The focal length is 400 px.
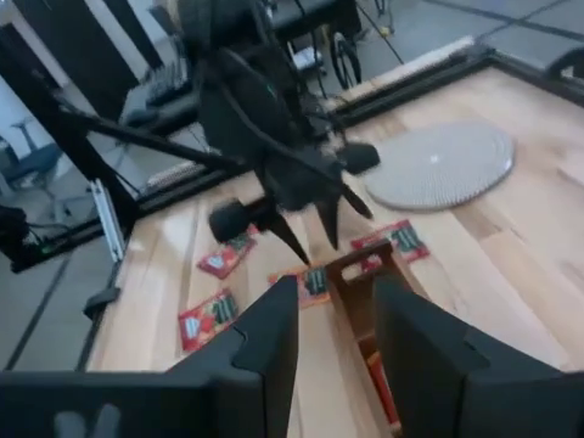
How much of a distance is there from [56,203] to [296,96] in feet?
10.420

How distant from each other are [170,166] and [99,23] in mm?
3533

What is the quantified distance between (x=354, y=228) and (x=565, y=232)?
0.226 meters

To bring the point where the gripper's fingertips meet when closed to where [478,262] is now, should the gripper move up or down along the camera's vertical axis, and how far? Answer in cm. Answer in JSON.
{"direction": "down", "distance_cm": 2.4}

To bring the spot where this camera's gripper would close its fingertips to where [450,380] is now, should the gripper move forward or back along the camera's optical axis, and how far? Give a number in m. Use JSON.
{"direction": "back", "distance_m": 0.046}

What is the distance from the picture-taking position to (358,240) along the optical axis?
0.483 m

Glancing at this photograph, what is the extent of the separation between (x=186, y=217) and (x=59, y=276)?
8.034 feet

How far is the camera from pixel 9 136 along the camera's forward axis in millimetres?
3435

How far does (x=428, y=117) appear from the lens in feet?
2.107

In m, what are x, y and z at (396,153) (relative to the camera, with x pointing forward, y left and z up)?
(0.584, -0.154, 0.096)

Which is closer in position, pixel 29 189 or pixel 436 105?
pixel 436 105

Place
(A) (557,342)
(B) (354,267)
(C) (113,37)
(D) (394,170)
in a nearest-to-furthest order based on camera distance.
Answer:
(A) (557,342), (B) (354,267), (D) (394,170), (C) (113,37)

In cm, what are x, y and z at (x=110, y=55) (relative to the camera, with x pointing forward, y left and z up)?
(374.9, 171.5, 154.4)

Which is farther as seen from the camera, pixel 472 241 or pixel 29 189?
pixel 29 189

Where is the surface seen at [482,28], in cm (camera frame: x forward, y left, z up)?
(304.6, -148.6, 148.5)

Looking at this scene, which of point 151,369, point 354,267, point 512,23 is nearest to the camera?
point 354,267

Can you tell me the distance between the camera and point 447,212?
0.462m

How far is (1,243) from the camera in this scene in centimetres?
76.7

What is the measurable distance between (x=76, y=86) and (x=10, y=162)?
3.725ft

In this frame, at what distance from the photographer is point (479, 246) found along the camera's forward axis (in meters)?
0.406

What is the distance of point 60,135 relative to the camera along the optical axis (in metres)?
0.665

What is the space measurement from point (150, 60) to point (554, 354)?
4.221 meters

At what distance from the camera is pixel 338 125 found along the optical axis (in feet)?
2.372

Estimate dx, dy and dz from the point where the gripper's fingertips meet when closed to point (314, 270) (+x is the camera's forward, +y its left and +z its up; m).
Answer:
(0.362, -0.015, -0.042)

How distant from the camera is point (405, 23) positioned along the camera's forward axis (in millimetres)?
3763

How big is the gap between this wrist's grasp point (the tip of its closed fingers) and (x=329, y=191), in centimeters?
25.8

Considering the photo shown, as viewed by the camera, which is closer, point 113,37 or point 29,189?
point 29,189
